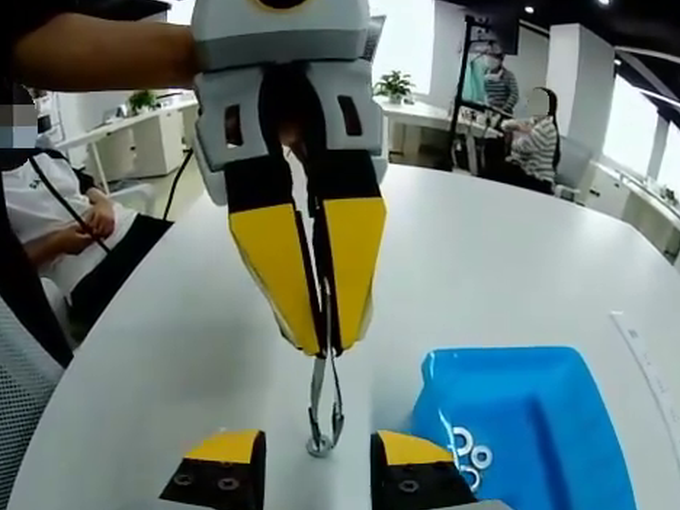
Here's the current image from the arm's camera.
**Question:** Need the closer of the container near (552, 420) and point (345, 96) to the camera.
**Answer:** Pretty sure it's point (345, 96).

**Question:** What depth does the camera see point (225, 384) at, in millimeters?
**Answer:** I'd say 182 mm.

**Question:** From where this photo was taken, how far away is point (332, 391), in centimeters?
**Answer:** 18.5 cm, roughly.

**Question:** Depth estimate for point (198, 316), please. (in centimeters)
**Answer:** Point (198, 316) sits about 23.3 cm away.

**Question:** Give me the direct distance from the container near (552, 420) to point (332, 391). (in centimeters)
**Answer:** The distance is about 16.3 cm.

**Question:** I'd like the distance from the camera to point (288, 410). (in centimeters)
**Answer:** 17.1 cm.

